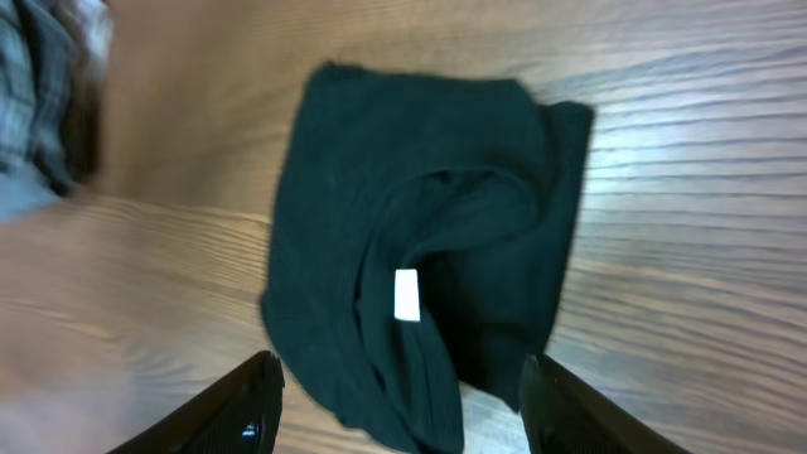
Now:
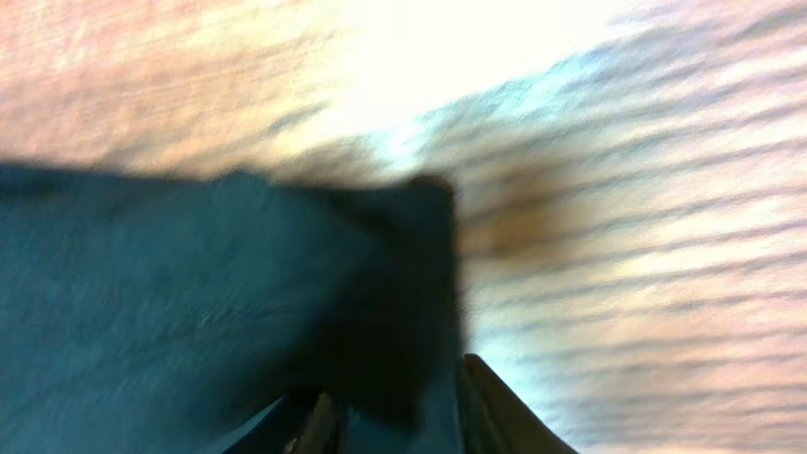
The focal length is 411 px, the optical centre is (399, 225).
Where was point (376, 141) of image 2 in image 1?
[559, 86]
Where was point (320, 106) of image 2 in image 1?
[535, 64]
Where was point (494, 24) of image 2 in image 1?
[640, 36]
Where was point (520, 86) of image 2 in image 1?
[645, 68]
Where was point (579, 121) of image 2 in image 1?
[673, 91]
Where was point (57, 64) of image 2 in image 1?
[403, 24]
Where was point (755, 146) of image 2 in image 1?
[769, 117]
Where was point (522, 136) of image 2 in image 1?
[640, 94]
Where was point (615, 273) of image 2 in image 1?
[673, 173]
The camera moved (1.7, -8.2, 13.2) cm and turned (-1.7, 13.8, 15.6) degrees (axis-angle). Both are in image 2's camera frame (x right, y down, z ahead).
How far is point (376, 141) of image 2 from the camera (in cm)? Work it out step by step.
Match in image 1: (559, 86)
Lens distortion: small
Corrected for the turn = (559, 86) rotated by (1.7, -13.8, -15.6) degrees = (413, 56)
Shift in y = 56 − 141 = -85 px
Pixels from centre = 56 − 225 = -169 px
Depth = (focal length × move down − pixels from centre × move ahead) / shift = (411 × (-8.2) − (-169) × 13.2) / (-85) = (-3370.2 − (-2230.8)) / (-85) = -1139.4 / (-85) = 13.4 cm
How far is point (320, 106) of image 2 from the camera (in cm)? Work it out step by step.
Match in image 1: (535, 64)
Lens distortion: small
Corrected for the turn = (535, 64) rotated by (1.7, -13.8, -15.6) degrees = (386, 39)
Shift in y = 39 − 106 = -67 px
Pixels from centre = 39 − 225 = -186 px
Depth = (focal length × move down − pixels from centre × move ahead) / shift = (411 × (-8.2) − (-186) × 13.2) / (-67) = (-3370.2 − (-2455.2)) / (-67) = -915 / (-67) = 13.7 cm
